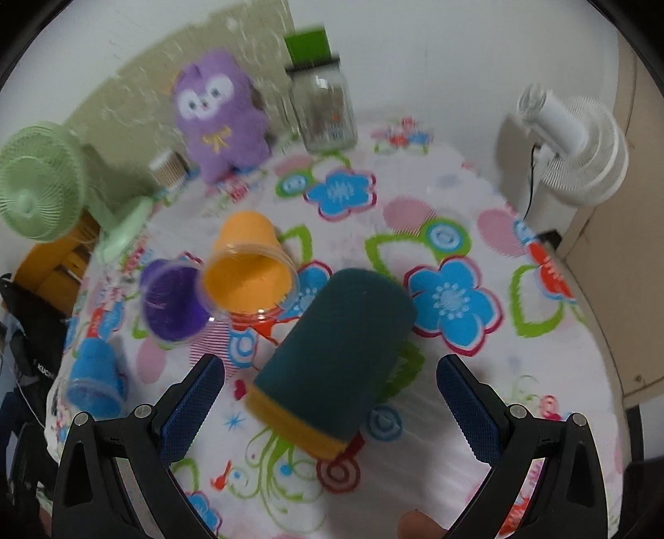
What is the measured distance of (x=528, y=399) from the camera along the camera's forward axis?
0.414 ft

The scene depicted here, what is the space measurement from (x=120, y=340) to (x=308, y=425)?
279 mm

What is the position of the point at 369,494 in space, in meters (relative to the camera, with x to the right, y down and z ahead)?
(0.025, 0.134, 0.120)

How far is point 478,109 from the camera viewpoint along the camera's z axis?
406mm

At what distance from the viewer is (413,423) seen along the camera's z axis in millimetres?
141

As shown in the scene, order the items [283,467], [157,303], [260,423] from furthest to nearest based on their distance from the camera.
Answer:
[157,303]
[260,423]
[283,467]

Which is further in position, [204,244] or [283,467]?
[204,244]

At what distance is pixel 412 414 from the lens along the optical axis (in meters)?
0.145

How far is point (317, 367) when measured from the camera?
0.121m

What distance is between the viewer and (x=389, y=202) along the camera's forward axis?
251 millimetres

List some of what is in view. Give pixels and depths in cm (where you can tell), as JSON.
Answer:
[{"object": "purple cup", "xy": [174, 301], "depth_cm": 21.8}, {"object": "blue cup", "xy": [95, 379]}, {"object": "white fan", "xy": [580, 149]}, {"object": "orange cup", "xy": [247, 265], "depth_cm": 22.9}]

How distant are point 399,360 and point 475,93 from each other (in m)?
0.576

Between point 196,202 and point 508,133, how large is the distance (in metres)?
0.722

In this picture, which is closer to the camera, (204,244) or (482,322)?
(482,322)

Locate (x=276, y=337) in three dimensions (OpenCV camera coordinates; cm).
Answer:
(-4.3, 4.3, 19.6)

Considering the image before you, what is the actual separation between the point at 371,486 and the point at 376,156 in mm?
353

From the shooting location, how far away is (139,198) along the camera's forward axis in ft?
1.293

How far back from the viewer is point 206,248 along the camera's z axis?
0.275 metres
